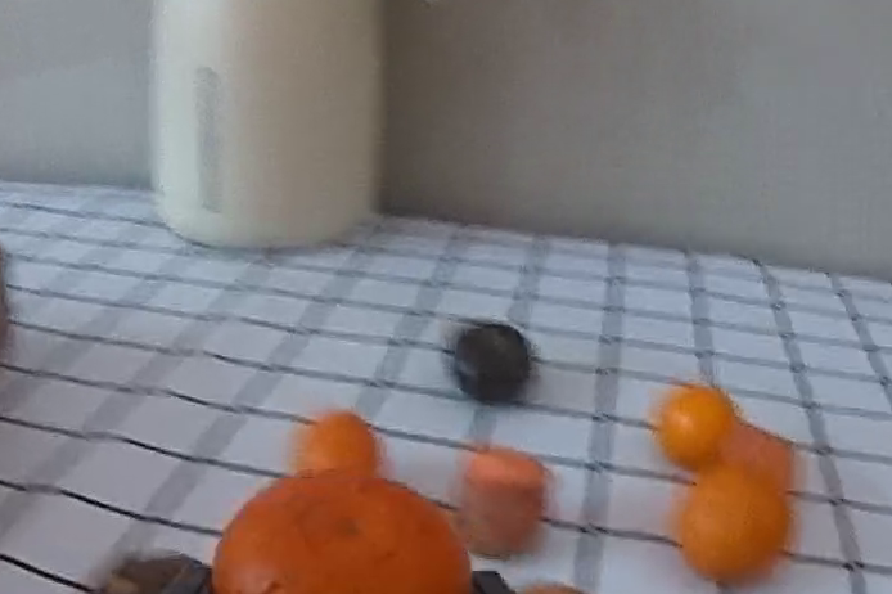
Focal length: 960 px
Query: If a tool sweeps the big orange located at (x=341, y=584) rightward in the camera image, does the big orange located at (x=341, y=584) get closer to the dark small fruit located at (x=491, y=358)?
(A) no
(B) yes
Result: B
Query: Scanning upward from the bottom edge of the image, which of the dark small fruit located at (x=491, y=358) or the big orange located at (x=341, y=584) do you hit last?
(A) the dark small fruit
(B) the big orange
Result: A
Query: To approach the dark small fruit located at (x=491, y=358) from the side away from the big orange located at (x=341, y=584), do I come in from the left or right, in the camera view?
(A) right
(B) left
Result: A
